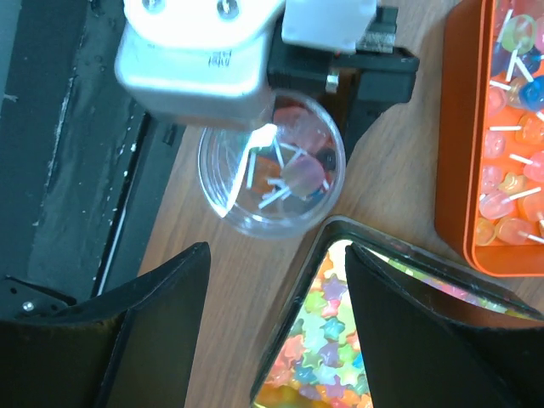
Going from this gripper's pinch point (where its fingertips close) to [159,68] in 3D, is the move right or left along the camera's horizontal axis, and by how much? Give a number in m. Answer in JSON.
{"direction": "left", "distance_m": 0.029}

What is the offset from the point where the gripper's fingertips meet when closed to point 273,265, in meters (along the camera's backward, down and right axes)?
(-0.140, 0.031, -0.003)

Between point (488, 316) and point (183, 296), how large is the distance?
0.087 m

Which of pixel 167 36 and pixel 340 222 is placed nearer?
pixel 167 36

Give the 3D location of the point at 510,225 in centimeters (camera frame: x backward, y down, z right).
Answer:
(-25.9, 1.3, 18.1)

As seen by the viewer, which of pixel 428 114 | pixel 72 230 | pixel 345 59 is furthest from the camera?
pixel 72 230

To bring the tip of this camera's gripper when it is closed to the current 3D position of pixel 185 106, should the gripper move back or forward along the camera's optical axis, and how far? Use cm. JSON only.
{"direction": "back", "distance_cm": 5.3}

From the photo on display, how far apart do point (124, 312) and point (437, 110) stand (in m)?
0.251

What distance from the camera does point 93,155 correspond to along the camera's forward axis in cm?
27.5

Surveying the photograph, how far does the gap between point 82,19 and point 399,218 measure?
0.287 meters

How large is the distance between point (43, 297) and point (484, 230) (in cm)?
38.6

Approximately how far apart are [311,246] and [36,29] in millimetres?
271

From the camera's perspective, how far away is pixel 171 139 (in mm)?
285

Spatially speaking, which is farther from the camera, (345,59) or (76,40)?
(76,40)

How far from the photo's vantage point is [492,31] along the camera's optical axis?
0.594 ft

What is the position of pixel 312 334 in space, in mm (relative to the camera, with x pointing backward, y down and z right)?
(-289, 108, 29)

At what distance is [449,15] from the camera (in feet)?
0.749

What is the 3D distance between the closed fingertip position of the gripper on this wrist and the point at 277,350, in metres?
0.136

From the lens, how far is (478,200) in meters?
0.205

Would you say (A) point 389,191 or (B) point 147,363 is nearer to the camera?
(B) point 147,363

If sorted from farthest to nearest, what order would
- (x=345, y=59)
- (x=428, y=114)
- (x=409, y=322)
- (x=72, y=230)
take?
(x=72, y=230), (x=428, y=114), (x=345, y=59), (x=409, y=322)

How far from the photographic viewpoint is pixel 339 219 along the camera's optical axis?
0.272 m

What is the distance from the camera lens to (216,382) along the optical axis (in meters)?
0.326

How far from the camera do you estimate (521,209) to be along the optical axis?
256 mm

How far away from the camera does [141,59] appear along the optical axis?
83mm

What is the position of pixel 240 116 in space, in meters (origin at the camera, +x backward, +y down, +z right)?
(-0.101, -0.028, -0.011)

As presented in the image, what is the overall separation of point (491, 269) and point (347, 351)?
13.7cm
